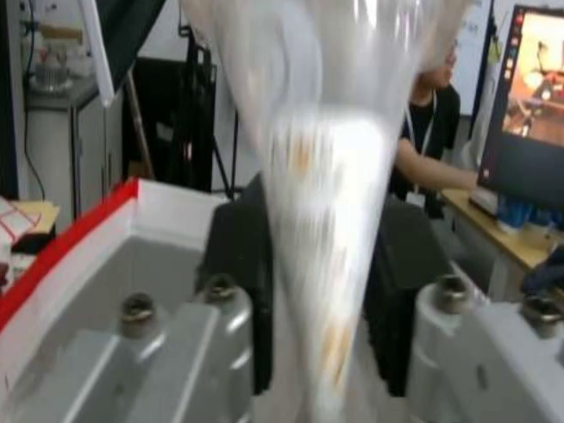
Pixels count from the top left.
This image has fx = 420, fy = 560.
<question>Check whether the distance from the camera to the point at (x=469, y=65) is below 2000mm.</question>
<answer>No</answer>
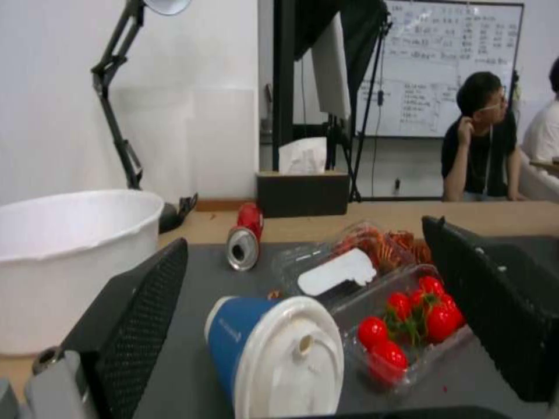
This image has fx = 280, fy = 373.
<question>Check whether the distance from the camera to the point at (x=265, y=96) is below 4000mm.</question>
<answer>Yes</answer>
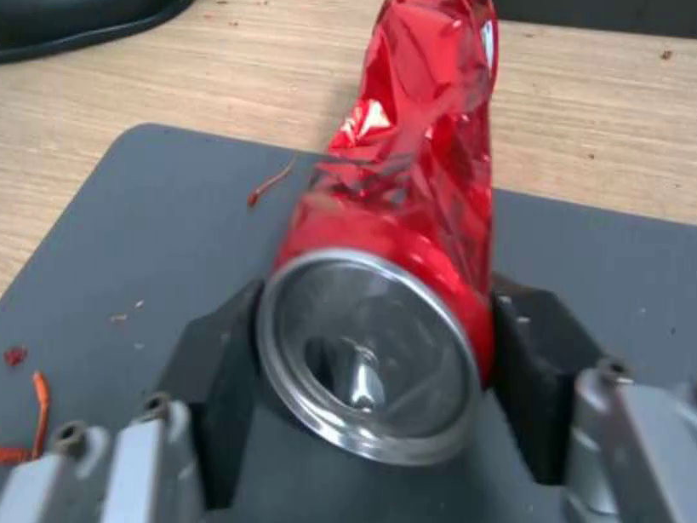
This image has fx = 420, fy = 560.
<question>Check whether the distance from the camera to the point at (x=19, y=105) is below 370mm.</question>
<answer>Yes</answer>
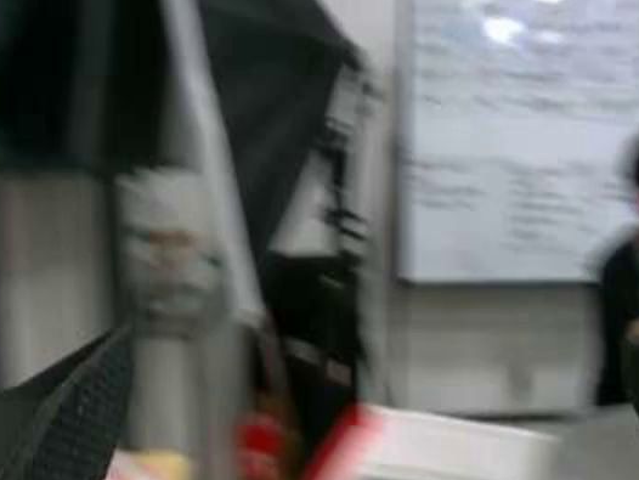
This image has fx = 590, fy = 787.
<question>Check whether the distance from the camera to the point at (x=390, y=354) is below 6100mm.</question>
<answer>Yes</answer>
